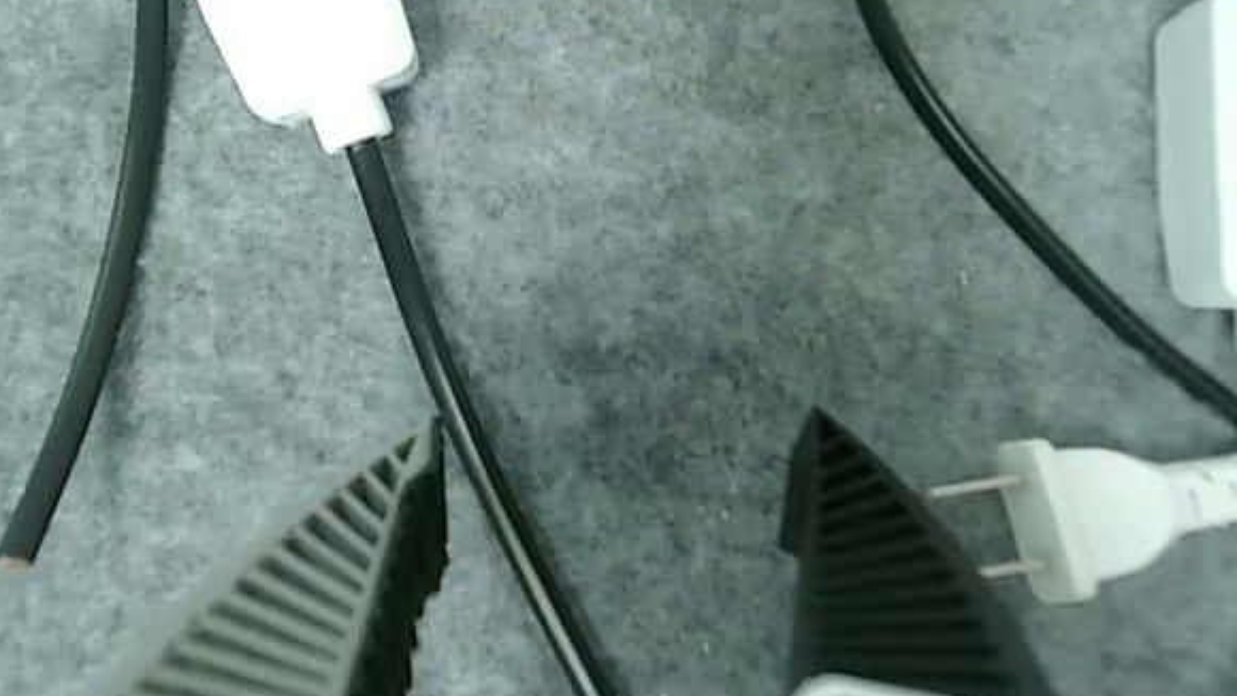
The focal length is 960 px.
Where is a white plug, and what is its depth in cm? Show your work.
Position in the image: (1097, 513)
Edge pixels: (1076, 600), (1087, 449)
Size in pixels = sqrt((1087 - 1076)^2 + (600 - 449)^2) = 151 px
True size ≈ 2.2 cm
Depth = focal length * true size / size in pixels = 960 * 2.2 / 151 = 14.0 cm
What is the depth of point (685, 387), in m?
0.16
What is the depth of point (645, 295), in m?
0.16
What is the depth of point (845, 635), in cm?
8.7
